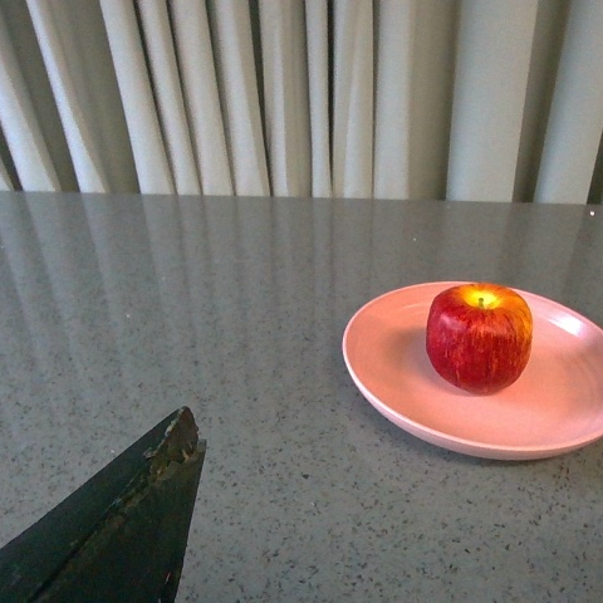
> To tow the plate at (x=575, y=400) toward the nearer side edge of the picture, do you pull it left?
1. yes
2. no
2. no
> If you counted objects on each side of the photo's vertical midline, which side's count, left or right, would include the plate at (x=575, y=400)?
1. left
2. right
2. right
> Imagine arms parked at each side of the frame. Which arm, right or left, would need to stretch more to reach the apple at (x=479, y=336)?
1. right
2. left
2. left
